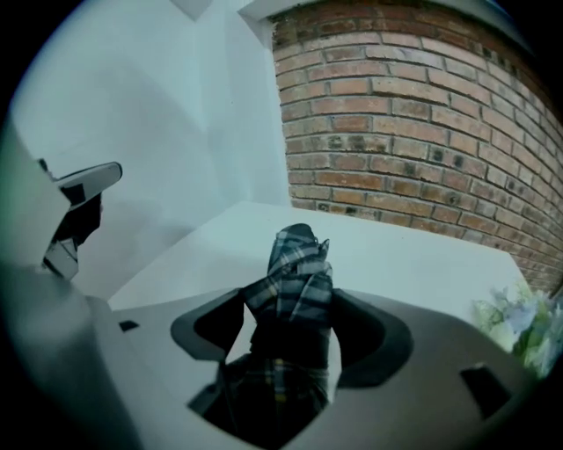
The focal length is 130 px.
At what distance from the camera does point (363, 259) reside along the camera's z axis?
190mm

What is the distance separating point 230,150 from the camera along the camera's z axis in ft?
1.151

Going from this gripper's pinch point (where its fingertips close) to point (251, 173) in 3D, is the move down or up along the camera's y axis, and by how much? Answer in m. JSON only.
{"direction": "up", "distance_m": 0.221}

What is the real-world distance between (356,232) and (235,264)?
0.234 meters

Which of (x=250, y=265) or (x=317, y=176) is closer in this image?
(x=250, y=265)

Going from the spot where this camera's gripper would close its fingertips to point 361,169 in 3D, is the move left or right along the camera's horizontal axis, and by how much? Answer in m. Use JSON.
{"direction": "right", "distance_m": 0.263}

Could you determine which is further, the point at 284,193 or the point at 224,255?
the point at 284,193

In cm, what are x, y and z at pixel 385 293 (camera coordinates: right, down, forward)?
(13.4, 9.2, 13.7)

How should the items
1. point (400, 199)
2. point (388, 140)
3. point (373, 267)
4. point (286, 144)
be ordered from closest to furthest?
point (373, 267), point (388, 140), point (400, 199), point (286, 144)

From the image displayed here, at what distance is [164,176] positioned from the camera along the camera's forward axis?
288mm

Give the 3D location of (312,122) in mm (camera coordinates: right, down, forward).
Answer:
(97, -337, 375)

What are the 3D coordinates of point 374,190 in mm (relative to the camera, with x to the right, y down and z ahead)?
(307, -113, 392)

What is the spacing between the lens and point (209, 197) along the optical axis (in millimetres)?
398

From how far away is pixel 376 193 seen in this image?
39.4 cm

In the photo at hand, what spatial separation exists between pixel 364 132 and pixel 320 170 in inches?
7.57

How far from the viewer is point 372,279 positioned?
160 mm

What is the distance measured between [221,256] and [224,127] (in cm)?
35.3

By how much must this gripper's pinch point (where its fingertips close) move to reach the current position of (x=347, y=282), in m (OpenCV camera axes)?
(0.095, 0.028, 0.056)

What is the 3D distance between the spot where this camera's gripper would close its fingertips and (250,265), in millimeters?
111

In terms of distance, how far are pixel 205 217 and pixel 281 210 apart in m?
0.259

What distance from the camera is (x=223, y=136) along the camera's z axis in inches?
13.05

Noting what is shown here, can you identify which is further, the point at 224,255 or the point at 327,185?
the point at 327,185

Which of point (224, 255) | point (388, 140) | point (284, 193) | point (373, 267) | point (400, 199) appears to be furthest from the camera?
point (284, 193)

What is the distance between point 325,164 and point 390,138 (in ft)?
0.734

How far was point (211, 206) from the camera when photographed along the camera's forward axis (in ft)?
1.336

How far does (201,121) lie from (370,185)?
59.2 cm

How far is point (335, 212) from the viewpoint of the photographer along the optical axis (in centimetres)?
50.4
